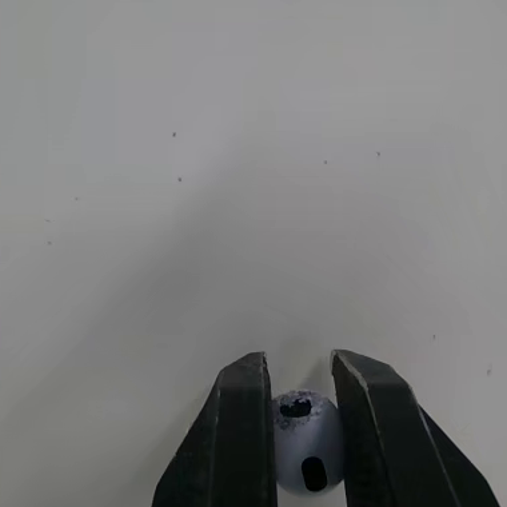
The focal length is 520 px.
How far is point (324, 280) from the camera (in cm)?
11.6
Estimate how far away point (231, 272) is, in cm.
11.4
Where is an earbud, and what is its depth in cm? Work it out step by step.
Pixel: (308, 430)
Edges: (306, 392), (311, 494)
Apparent size = √((311 − 306)² + (494 − 392)²) = 102 px
Real size ≈ 1.8 cm
Depth = focal length × real size ÷ apparent size = 520 × 1.8 ÷ 102 = 9.2 cm
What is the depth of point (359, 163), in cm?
11.5
